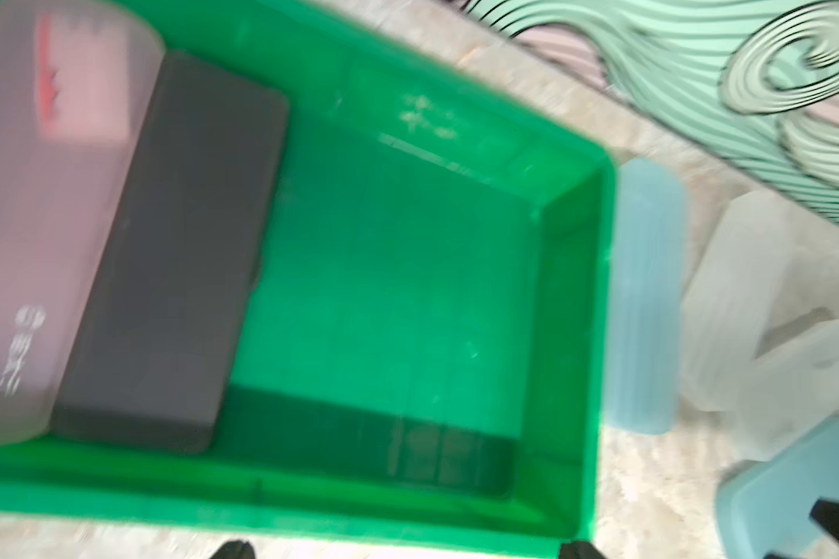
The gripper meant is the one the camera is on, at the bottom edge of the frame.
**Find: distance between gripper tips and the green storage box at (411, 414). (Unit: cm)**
16.3 cm

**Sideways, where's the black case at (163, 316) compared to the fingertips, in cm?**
12.0 cm to the left

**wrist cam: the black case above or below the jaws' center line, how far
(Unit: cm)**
0.7 cm up

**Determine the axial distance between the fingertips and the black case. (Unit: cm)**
11.5 cm

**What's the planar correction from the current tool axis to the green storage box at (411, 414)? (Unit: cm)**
0.2 cm to the right, 7.3 cm down

